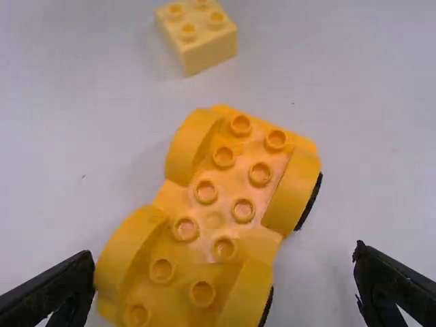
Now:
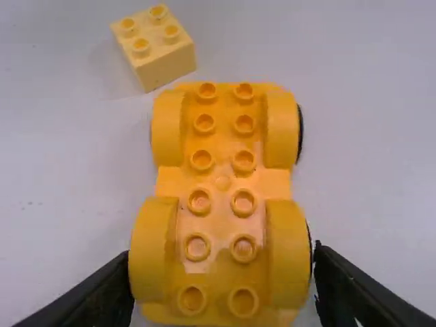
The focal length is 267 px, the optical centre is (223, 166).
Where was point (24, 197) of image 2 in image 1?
[76, 168]
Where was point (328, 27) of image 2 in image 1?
[364, 19]
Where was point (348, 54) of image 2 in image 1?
[383, 47]
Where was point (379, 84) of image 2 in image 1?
[413, 78]
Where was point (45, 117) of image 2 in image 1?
[92, 95]
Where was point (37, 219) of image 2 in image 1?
[88, 188]
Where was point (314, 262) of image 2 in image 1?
on the gripper
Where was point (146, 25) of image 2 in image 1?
[192, 11]
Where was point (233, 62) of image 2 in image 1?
[271, 50]
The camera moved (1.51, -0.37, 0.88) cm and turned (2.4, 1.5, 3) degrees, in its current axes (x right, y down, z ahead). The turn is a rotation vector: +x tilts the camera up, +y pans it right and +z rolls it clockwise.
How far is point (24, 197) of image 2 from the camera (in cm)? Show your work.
Same point in image 1: (76, 168)
Lens distortion: small
Corrected for the turn = (76, 168) rotated by (-2.4, -1.5, -3) degrees = (67, 187)
Shift in x = 67 - 24 = 43 px
Pixels from centre = 67 - 223 = -156 px
Depth = (focal length × move right - pixels from centre × move ahead) / shift = (267 × 1.51 - (-156) × 0.88) / 43 = (403.17 - (-137.28)) / 43 = 540.45 / 43 = 12.6 cm
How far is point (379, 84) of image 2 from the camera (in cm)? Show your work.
Same point in image 1: (413, 78)
Lens distortion: small
Corrected for the turn = (413, 78) rotated by (-2.4, -1.5, -3) degrees = (396, 82)
Shift in x = 396 - 379 = 17 px
Pixels from centre = 396 - 223 = 173 px
Depth = (focal length × move right - pixels from centre × move ahead) / shift = (267 × 1.51 - 173 × 0.88) / 17 = (403.17 - 152.24) / 17 = 250.93 / 17 = 14.8 cm
